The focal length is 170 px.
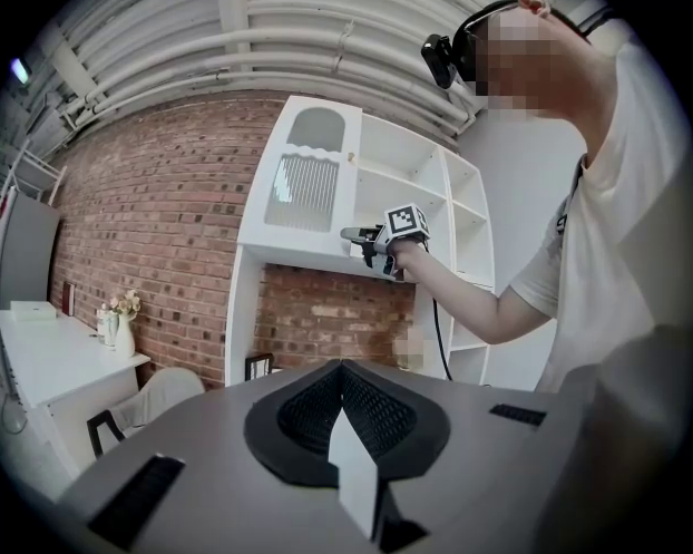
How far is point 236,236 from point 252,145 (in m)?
0.55

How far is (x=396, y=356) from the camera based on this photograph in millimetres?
803

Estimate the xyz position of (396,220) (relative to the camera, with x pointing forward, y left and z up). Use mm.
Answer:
(323, -100, 115)

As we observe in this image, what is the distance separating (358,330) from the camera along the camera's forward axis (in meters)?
0.77

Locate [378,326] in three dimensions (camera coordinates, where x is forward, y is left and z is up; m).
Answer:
(0.796, -0.155, -0.240)

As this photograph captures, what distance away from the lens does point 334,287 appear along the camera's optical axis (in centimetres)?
75.4

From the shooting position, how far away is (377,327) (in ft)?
2.60

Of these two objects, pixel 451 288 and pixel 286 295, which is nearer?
pixel 451 288

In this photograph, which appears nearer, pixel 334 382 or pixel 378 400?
pixel 378 400

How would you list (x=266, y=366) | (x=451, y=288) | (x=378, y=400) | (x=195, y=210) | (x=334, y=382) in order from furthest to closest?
(x=195, y=210) > (x=266, y=366) > (x=451, y=288) > (x=334, y=382) > (x=378, y=400)

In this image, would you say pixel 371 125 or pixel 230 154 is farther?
pixel 230 154

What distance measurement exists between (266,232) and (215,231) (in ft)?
1.54

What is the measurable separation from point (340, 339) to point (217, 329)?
0.55 m

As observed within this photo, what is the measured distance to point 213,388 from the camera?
0.56 m

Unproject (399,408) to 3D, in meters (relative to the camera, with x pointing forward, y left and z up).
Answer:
(0.056, -0.021, -0.053)

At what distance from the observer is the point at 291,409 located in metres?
0.06

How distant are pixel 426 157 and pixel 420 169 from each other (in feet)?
0.23

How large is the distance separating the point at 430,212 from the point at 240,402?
0.82m

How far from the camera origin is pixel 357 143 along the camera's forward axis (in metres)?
0.48

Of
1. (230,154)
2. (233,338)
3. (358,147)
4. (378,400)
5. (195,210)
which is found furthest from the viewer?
(230,154)

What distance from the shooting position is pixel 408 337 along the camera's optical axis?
0.61 meters

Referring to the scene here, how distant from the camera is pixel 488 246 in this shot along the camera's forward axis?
649mm

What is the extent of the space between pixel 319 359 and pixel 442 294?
0.61 meters
